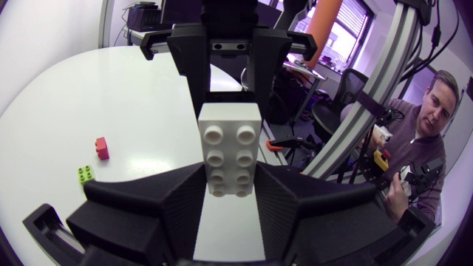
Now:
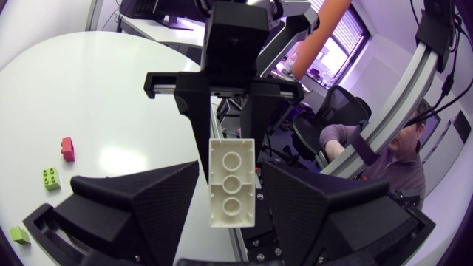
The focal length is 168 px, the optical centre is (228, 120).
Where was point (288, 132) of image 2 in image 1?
[309, 122]
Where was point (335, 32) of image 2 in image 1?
[339, 17]
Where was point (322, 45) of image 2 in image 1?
[329, 31]
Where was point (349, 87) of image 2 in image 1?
[363, 69]
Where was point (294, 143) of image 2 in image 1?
[316, 131]
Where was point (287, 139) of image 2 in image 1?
[308, 128]
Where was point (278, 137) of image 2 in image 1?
[300, 128]
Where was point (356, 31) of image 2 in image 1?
[359, 12]
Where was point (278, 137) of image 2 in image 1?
[300, 127]
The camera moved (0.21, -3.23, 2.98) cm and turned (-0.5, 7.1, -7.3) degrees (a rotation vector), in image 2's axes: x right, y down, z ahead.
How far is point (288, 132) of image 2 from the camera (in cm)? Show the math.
Same point in image 1: (309, 122)
Lens distortion: too large to triangulate
Estimated depth ~ 229.2 cm
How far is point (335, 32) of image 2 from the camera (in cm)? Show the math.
Same point in image 1: (339, 17)
Lens distortion: too large to triangulate
Estimated depth ~ 246.1 cm
